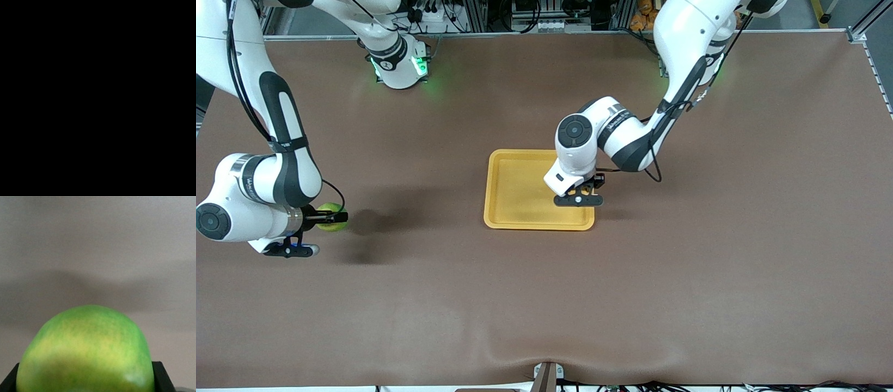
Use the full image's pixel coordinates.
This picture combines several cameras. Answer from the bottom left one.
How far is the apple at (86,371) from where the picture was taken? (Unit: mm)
110 millimetres
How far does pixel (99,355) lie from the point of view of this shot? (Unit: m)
0.111 metres
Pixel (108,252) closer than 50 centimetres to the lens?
yes
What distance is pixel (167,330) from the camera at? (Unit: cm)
25.3 centimetres
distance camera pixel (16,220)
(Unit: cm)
20.1 centimetres
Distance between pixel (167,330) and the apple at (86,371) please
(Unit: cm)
16.4 centimetres
